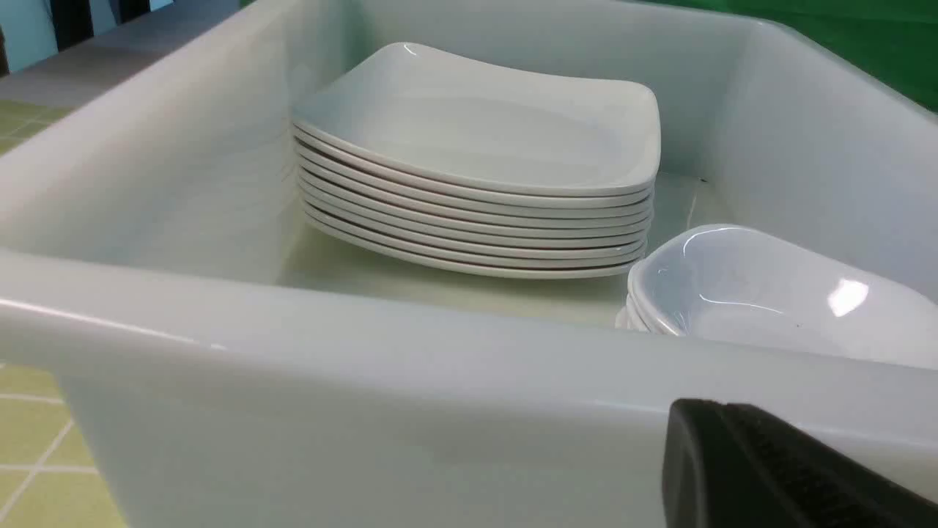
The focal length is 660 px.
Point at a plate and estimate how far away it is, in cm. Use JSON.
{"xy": [470, 123], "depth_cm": 47.4}
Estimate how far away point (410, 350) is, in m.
0.150
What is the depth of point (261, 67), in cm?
38.3
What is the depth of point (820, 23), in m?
0.604
